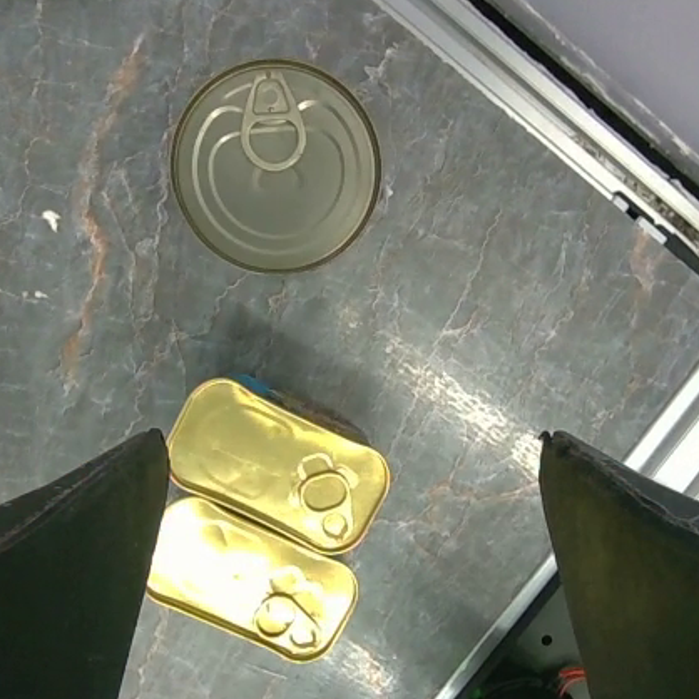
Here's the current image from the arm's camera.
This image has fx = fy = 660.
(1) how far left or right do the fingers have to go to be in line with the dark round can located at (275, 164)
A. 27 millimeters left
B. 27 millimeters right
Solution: A
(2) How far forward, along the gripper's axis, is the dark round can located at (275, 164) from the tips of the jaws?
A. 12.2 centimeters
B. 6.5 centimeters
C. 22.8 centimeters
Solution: A
